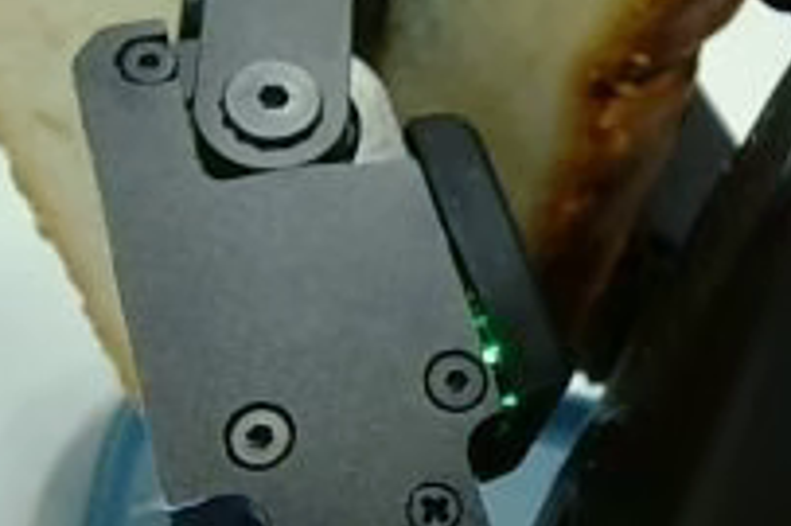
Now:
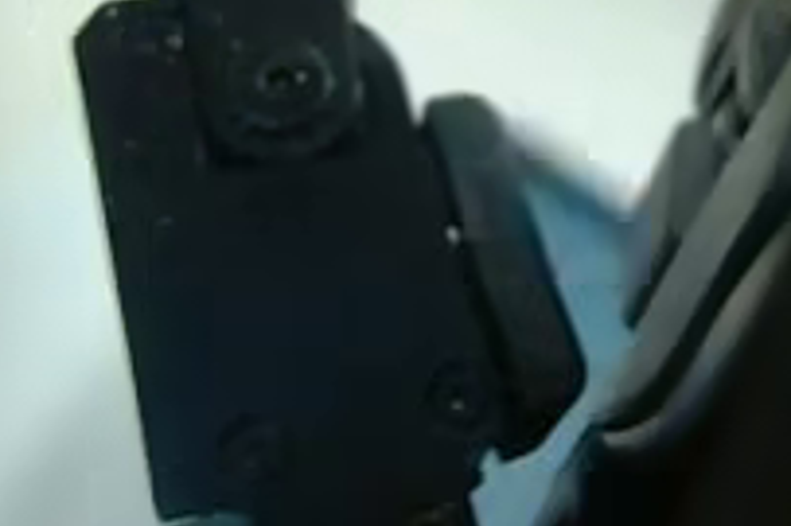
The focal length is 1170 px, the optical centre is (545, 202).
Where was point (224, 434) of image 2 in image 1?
on the gripper
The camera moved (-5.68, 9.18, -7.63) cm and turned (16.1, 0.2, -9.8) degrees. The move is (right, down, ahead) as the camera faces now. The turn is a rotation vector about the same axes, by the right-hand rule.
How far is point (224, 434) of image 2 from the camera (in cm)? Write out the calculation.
Same point in image 1: it moves with the camera, so can't triangulate
Depth ≈ 7.3 cm
